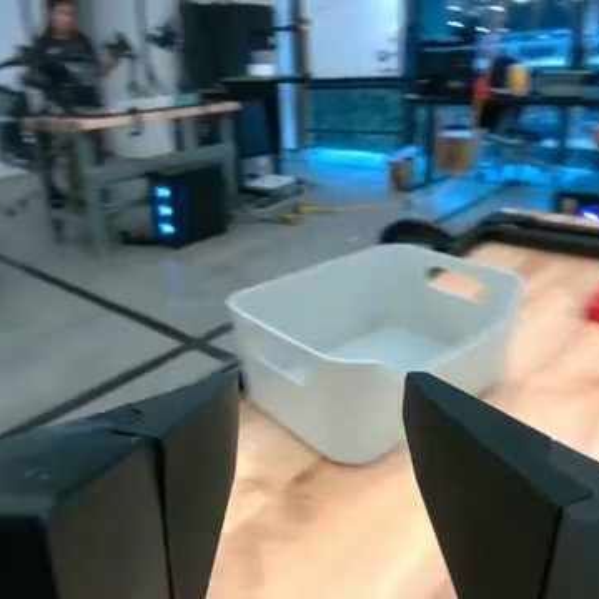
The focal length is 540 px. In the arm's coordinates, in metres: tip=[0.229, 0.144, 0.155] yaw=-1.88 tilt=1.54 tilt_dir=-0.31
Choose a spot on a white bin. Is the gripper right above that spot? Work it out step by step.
White bin: pixel (351, 323)
Going straight down, the gripper lands: below the image
Offset right in the image ≈ 0.057 m
Offset up in the image ≈ 0.351 m
Image right, in the arm's axes = (cos(yaw), sin(yaw)) = (cos(-1.88), sin(-1.88)) = (-0.304, -0.953)
Image up, in the arm's axes = (-sin(yaw), cos(yaw)) = (0.953, -0.304)
Move = offset right * image right + offset up * image up = 0.057 * (-0.304, -0.953) + 0.351 * (0.953, -0.304) = (0.317, -0.161) m
Target = tip + move = (0.229, 0.144) + (0.317, -0.161) = (0.546, -0.017) m
Length of the move = sqrt(0.317^2 + (-0.161)^2) = 0.356 m
Lined up (within 0.02 m)? 0.356 >= 0.02, so no
